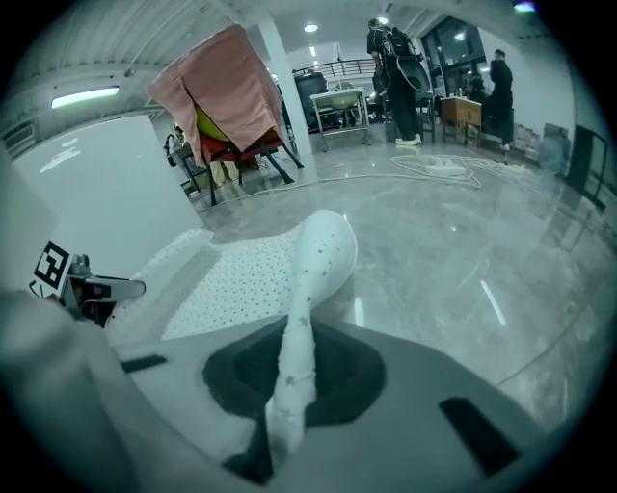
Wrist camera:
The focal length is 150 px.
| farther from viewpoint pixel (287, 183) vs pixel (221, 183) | pixel (221, 183) |
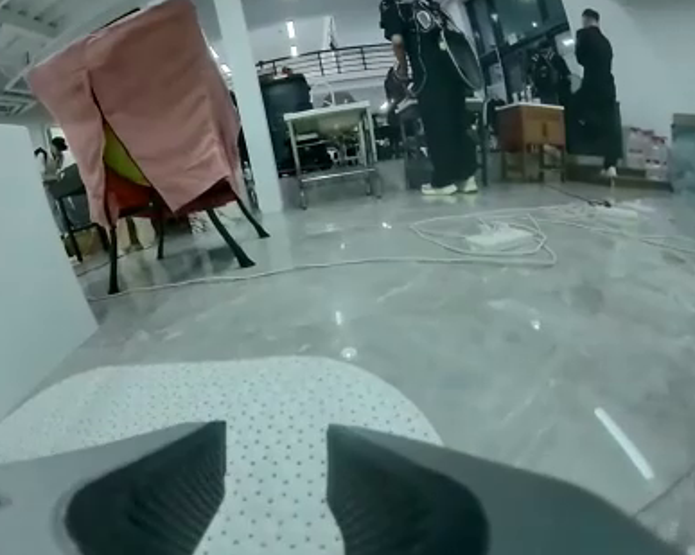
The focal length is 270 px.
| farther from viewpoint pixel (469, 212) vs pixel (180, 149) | pixel (469, 212) |
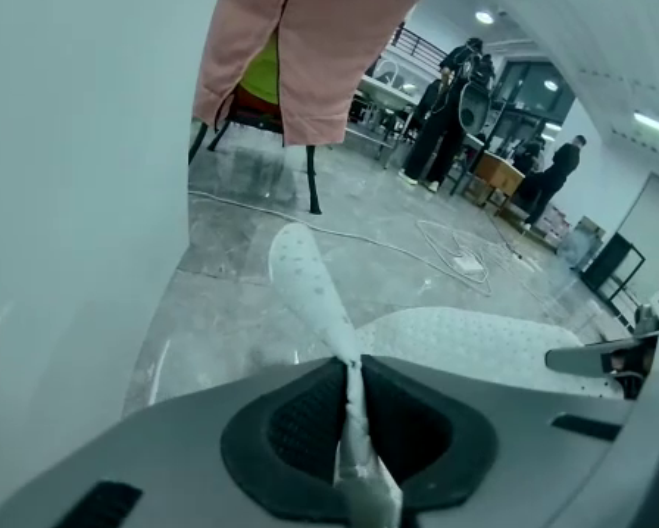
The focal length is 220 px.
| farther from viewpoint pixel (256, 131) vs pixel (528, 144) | pixel (528, 144) |
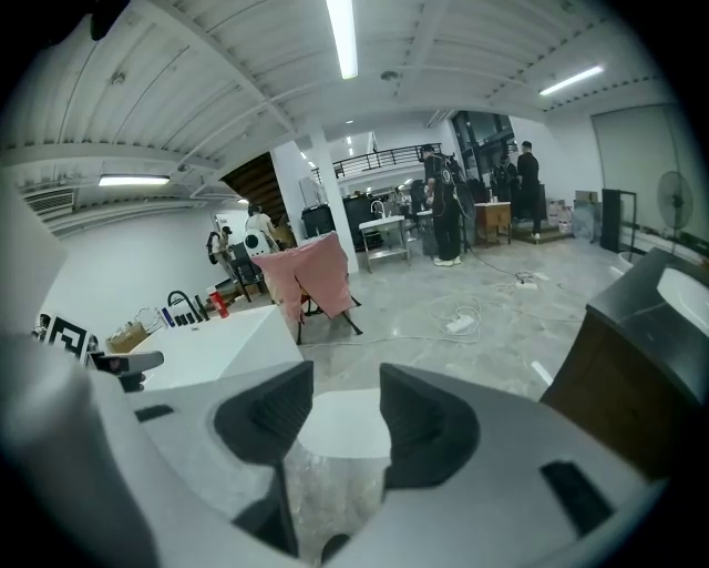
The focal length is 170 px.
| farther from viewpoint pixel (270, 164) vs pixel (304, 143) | pixel (304, 143) |
